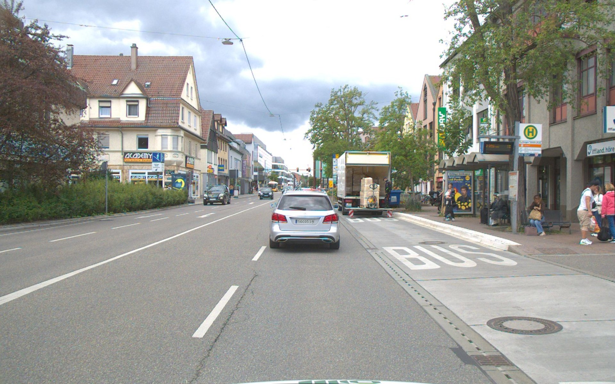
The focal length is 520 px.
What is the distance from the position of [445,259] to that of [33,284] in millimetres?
7906

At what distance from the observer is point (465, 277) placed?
9085mm

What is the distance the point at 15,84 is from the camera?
18993mm

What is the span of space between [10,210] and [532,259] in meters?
18.9

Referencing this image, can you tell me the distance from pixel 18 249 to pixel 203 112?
201 ft

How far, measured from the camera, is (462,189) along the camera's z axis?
25.4 meters

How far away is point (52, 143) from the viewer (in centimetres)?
2308

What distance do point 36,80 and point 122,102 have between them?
98.7ft

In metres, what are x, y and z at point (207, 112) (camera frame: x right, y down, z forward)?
(-14.78, -10.26, 72.70)

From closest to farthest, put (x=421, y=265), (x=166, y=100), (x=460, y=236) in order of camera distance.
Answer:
(x=421, y=265) < (x=460, y=236) < (x=166, y=100)

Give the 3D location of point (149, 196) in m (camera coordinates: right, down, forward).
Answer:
(-10.56, 0.50, 33.54)

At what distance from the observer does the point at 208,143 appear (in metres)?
69.0

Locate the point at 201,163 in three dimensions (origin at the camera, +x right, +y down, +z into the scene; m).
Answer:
(-14.68, -3.17, 68.34)

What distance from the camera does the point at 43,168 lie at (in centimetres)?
2274

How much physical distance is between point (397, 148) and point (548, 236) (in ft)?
61.9

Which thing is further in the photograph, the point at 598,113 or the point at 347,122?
the point at 347,122

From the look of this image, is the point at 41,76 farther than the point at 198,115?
No

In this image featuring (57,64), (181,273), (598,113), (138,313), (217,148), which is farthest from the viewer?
(217,148)

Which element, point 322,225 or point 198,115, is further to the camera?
point 198,115

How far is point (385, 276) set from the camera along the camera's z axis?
9492mm

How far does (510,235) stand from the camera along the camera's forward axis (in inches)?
599

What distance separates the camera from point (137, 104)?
5218cm

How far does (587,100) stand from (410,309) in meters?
16.8
